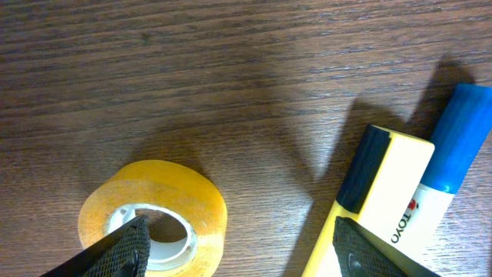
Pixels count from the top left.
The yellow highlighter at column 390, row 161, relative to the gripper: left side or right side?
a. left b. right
b.
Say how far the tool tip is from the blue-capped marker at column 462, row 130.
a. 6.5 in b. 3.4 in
b.
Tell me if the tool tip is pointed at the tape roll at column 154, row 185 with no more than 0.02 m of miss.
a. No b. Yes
a.
